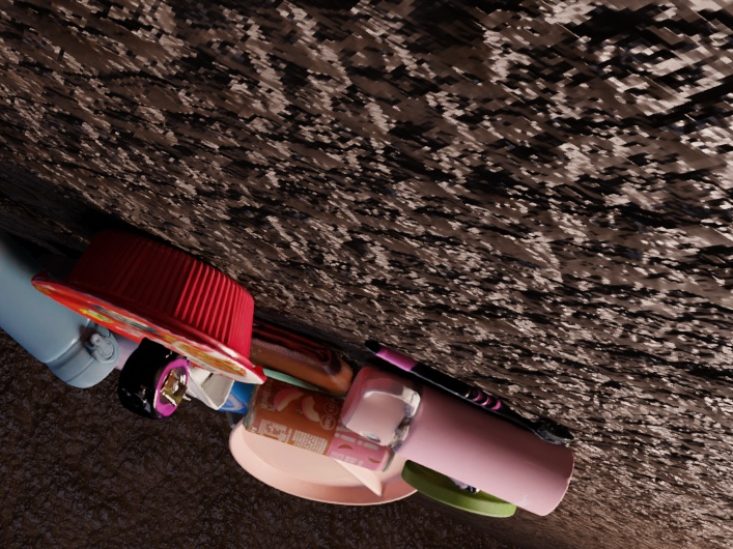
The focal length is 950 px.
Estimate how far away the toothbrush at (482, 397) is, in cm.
73.4
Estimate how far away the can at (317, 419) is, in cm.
92.3
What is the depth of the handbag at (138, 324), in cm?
93.9
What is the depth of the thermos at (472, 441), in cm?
81.6
